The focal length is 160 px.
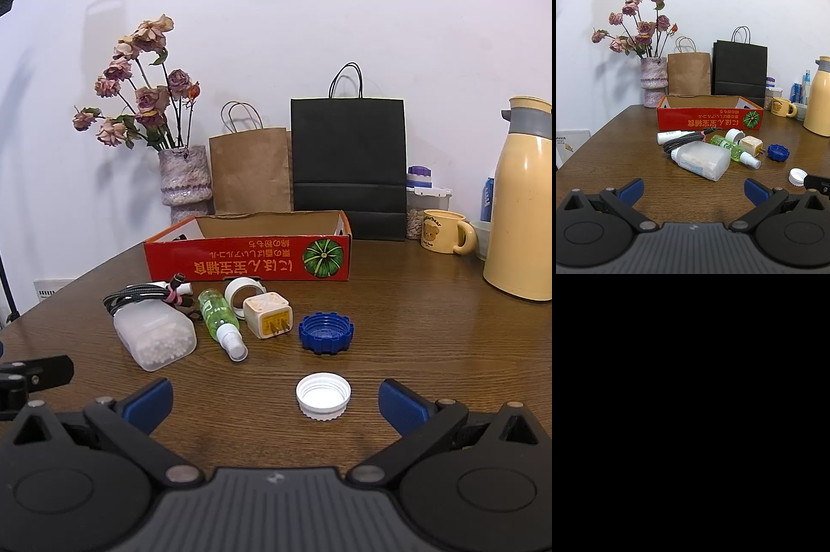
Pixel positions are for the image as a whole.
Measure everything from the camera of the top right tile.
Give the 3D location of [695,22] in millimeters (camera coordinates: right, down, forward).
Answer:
(14, -587, 654)

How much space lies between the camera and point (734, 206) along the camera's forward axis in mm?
214

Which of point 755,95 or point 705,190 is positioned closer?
point 705,190

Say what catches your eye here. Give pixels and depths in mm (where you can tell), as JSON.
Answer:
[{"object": "green spray bottle", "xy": [734, 151], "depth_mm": 315}, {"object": "white charger plug", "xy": [751, 144], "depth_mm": 328}, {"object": "tape roll", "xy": [734, 134], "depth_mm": 354}, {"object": "red cardboard box", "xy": [709, 118], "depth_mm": 460}, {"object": "white tube", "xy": [670, 136]}, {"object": "frosted plastic bottle", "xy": [703, 160], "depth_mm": 265}]

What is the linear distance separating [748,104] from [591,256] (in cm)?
60.7

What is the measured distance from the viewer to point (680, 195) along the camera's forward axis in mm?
235

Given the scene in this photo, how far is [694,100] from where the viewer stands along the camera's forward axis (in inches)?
25.97

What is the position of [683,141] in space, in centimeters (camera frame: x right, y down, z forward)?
(-1.7, 0.8, 29.8)

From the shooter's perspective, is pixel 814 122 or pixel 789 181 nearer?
pixel 789 181

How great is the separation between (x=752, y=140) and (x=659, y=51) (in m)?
0.659

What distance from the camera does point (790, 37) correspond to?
65.9 centimetres

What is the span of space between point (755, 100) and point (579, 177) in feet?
2.466

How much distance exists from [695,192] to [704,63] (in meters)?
0.638

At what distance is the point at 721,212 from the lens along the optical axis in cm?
20.4

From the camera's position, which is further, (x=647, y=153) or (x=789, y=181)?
(x=647, y=153)

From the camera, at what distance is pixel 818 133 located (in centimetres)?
46.8

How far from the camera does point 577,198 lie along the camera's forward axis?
7.0 centimetres

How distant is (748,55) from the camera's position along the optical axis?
630 millimetres
